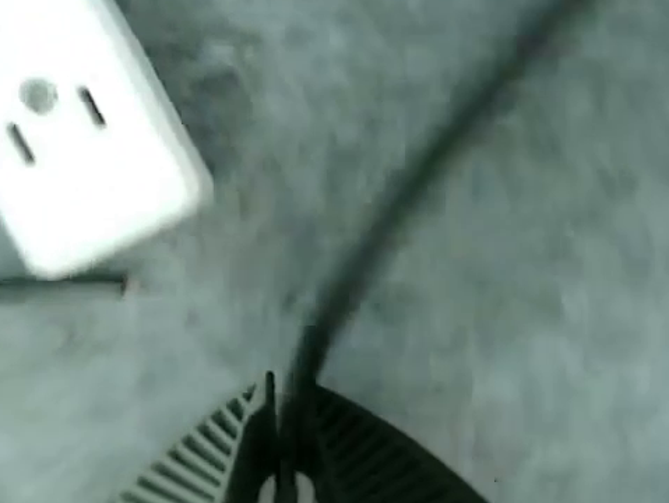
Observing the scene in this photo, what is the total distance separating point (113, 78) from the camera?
0.296ft

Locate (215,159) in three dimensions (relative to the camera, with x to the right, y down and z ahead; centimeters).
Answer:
(-2.1, -1.6, 11.2)

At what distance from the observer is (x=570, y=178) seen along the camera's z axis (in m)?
0.12

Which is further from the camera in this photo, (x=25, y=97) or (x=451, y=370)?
(x=451, y=370)

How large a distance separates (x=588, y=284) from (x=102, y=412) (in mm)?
99

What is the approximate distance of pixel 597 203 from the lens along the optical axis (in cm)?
11.9

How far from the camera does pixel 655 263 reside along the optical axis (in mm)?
123

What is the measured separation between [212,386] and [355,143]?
5.5 centimetres

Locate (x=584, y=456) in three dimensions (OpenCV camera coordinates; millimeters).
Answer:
(52, 43, 133)

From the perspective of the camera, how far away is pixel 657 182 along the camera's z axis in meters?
0.12

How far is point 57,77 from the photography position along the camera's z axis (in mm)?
89

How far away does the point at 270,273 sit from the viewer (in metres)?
0.12

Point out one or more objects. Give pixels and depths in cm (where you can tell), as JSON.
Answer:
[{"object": "white outlet block", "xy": [52, 113], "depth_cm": 9.0}, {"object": "thin black cord", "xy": [450, 141]}]

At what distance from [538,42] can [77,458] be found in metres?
0.12

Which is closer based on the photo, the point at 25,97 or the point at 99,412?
the point at 25,97

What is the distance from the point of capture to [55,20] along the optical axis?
8.8cm

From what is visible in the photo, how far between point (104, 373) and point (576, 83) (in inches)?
4.03
